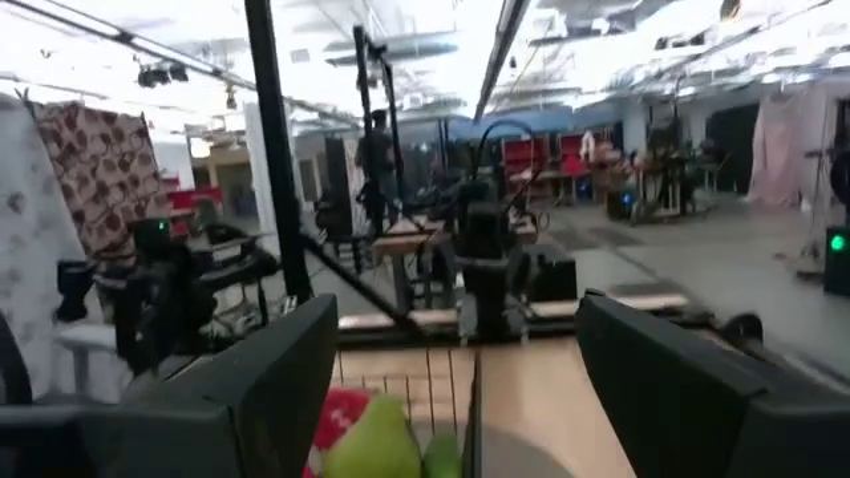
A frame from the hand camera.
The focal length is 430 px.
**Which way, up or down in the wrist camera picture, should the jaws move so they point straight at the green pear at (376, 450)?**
down

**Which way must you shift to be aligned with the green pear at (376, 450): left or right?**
left

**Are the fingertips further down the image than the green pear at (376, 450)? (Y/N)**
N

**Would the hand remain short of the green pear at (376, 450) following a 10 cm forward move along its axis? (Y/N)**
Y

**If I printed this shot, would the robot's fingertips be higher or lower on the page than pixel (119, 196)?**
lower

